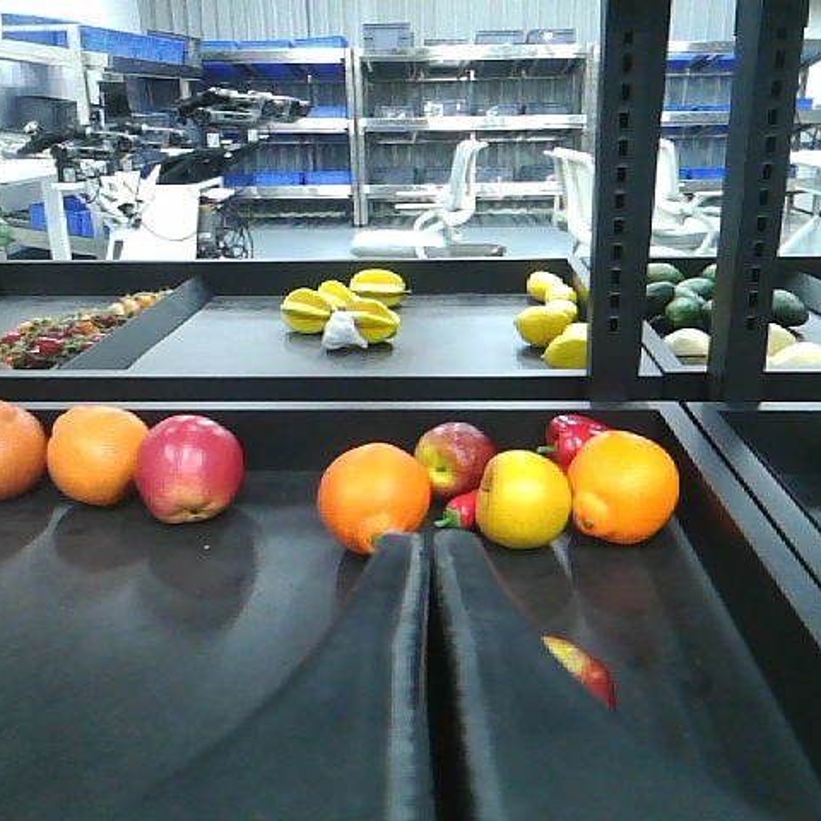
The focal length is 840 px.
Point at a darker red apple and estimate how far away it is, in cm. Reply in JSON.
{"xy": [192, 457], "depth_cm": 74.3}
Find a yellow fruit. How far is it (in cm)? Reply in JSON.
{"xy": [305, 308], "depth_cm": 137.6}
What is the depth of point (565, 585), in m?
0.67
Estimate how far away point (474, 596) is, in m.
0.10
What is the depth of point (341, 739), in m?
0.07
